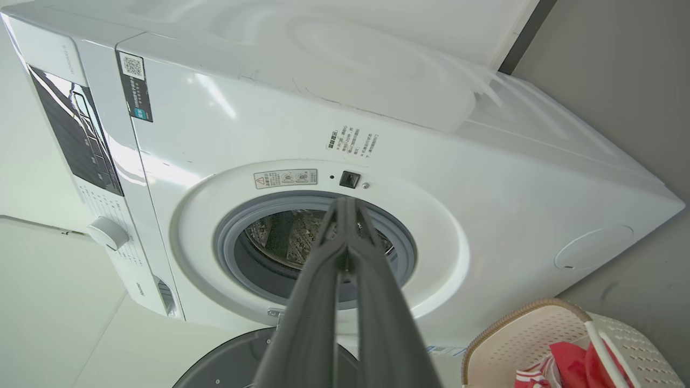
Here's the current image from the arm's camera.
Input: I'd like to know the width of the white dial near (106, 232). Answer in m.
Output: 0.053 metres.
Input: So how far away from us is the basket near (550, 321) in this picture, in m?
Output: 0.418 metres.
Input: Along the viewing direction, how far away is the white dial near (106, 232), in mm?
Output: 381 millimetres.
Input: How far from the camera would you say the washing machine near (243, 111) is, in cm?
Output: 25.9 centimetres.
